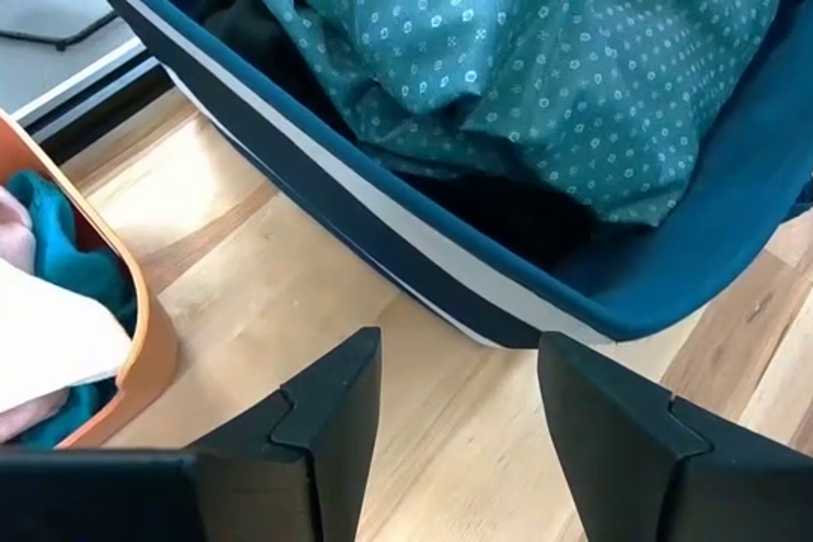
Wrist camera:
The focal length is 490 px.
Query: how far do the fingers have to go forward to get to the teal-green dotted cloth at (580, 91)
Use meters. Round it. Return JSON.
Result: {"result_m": 0.09}
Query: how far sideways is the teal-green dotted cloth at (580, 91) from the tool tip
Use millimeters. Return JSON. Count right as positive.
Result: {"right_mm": 47}
